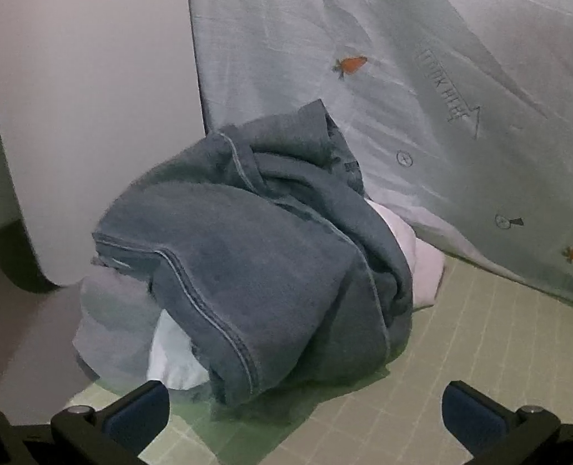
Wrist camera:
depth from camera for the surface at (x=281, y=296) roughly 389 mm
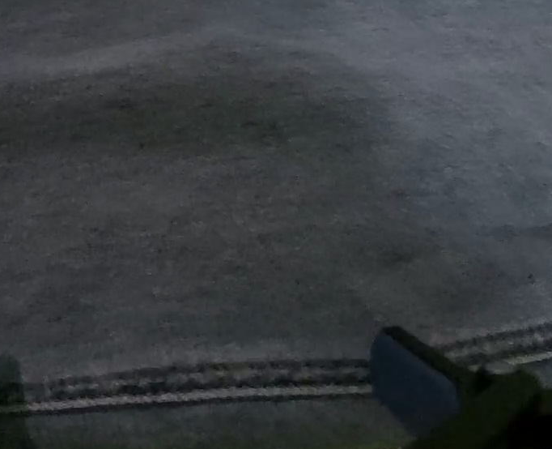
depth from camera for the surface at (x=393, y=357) roughly 116 mm
